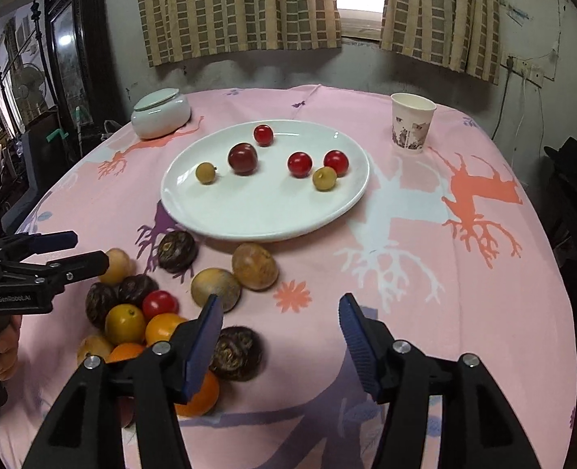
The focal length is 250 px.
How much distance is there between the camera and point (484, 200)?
0.830 ft

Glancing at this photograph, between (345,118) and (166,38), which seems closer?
(345,118)

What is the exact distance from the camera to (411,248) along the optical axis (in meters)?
0.225

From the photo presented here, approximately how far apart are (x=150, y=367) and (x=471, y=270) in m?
0.262

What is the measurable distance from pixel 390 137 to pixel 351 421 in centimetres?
40.0

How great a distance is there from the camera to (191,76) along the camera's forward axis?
1.000 metres

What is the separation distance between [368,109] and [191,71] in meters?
1.000

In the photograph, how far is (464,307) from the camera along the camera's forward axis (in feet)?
0.573

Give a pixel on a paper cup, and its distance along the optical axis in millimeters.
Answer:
(410,124), 305 millimeters

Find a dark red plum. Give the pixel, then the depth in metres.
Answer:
(243, 158), 0.298 metres

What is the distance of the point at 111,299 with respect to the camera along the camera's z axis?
0.181 meters

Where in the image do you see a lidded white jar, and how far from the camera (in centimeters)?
(160,112), 41.8 centimeters

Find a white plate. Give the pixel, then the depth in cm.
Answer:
(265, 223), 25.8 cm

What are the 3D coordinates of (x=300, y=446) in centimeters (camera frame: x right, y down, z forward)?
(0.9, 14.3, 12.3)

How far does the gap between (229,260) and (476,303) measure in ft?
0.788

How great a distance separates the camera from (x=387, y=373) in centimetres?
6.9

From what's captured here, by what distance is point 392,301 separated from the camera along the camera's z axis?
19.2 centimetres

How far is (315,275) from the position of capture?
0.218m

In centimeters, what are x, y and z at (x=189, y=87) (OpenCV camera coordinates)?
(-50.4, -75.4, 104.5)

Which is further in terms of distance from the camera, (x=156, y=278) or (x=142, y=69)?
(x=142, y=69)

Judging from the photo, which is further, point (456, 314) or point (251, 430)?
point (456, 314)
